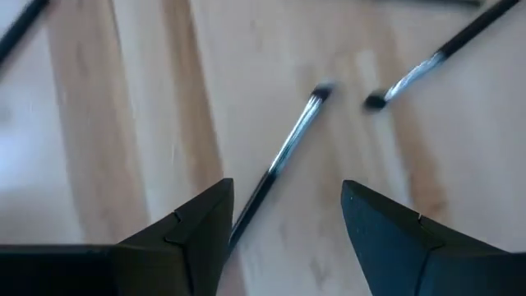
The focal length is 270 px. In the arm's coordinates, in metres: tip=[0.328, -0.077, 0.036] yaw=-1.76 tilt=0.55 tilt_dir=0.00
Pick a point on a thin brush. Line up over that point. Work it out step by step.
Thin brush: pixel (279, 160)
Where the gripper would land: (291, 197)
Offset right in the picture ≈ -0.006 m
Offset up in the picture ≈ 0.018 m
Picture right, in the arm's axes = (cos(yaw), sin(yaw)) = (cos(-1.76), sin(-1.76)) = (-0.188, -0.982)
Picture up, in the arm's axes = (-sin(yaw), cos(yaw)) = (0.982, -0.188)
Move = offset right × picture right + offset up × picture up = -0.006 × (-0.188, -0.982) + 0.018 × (0.982, -0.188) = (0.019, 0.003) m
Target = tip + move = (0.328, -0.077) + (0.019, 0.003) = (0.347, -0.074) m
Distance to move = √(0.019² + 0.003²) = 0.019 m
Lined up to begin with (within 0.02 m)? 0.019 < 0.02, so yes
